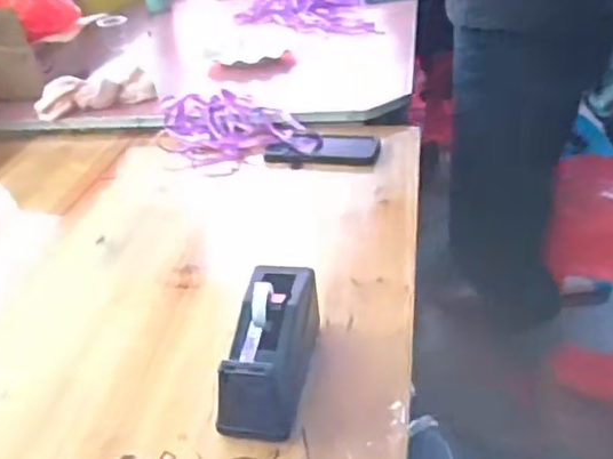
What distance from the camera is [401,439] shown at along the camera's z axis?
1.689 ft

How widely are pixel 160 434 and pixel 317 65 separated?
0.90 metres

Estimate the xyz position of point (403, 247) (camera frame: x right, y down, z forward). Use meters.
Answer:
(0.108, 0.020, 0.747)

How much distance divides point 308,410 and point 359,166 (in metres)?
0.46

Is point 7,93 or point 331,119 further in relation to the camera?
point 7,93

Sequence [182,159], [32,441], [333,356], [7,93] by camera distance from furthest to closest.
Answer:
[7,93], [182,159], [333,356], [32,441]

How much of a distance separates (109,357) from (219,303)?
0.402 ft

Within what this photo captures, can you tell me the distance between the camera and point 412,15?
1.48 m

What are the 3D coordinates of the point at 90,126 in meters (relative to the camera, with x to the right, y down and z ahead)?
(-0.371, -0.178, 1.118)

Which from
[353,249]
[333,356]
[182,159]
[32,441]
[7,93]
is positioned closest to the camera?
[32,441]

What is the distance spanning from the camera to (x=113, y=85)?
1149 mm

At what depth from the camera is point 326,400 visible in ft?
1.83

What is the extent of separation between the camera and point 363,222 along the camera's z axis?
0.80 meters

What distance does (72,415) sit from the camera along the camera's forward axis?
563 millimetres

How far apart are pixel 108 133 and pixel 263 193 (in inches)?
14.43

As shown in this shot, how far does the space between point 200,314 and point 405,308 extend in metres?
0.20

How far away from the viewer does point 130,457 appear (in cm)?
51.4

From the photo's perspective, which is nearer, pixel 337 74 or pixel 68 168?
pixel 68 168

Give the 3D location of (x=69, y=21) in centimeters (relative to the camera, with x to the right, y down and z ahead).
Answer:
(-46.3, -40.8, 126.8)

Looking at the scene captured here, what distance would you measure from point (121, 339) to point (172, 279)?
10.2cm

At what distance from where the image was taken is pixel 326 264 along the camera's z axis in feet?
2.40

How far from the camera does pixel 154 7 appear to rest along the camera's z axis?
70.50 inches

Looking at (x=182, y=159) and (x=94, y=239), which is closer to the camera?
(x=94, y=239)
